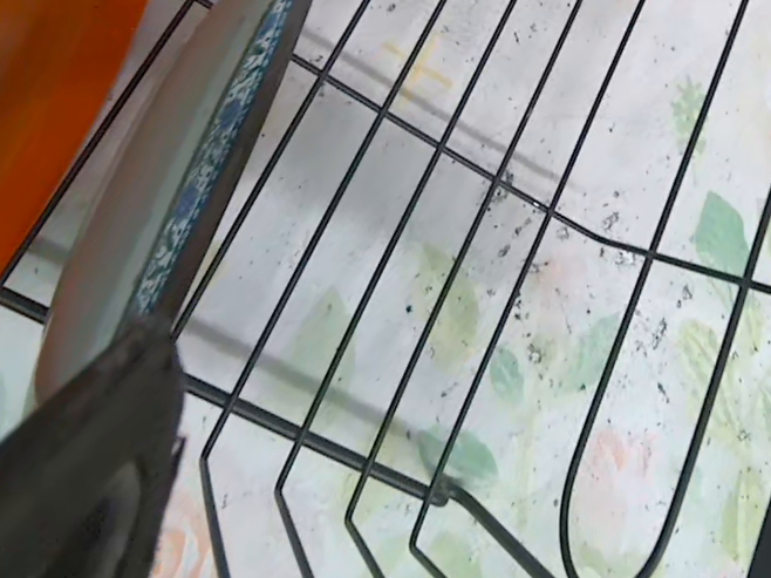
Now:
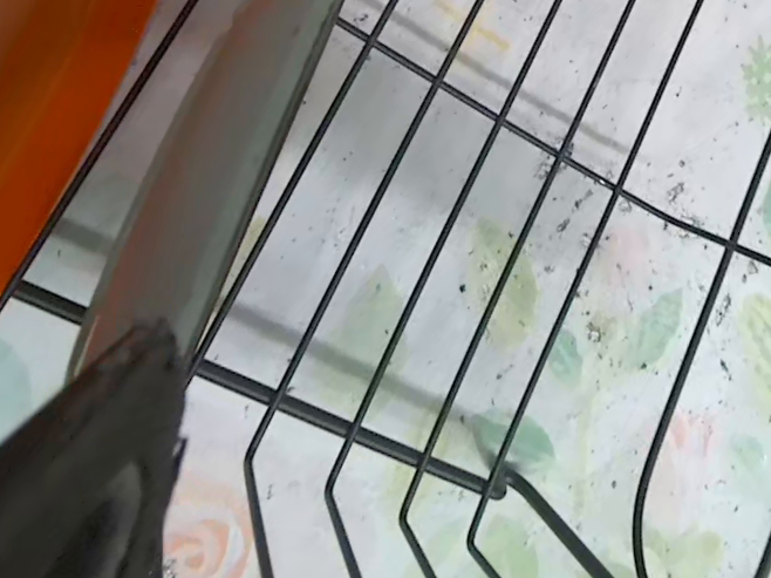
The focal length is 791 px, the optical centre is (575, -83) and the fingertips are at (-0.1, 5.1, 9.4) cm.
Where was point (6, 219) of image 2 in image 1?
out of view
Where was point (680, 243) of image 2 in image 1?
[616, 269]
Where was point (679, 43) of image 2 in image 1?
[605, 80]
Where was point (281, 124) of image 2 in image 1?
[235, 150]
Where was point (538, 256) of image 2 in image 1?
[480, 279]
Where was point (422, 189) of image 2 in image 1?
[371, 215]
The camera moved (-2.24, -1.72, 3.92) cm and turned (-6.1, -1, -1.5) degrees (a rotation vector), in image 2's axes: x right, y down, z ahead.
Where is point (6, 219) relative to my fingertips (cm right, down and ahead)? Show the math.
Match in image 1: out of view, so can't triangulate
Estimated depth ~ 21.1 cm
Right of the camera ~ -15.2 cm
Down from the camera ~ 7.6 cm
From the fingertips = (right, down, depth) - fingertips = (-15.2, 7.6, 21.1) - (-0.1, 5.1, 9.4) = (-15.1, 2.5, 11.7) cm
If I closed now, would that point be between the fingertips? no
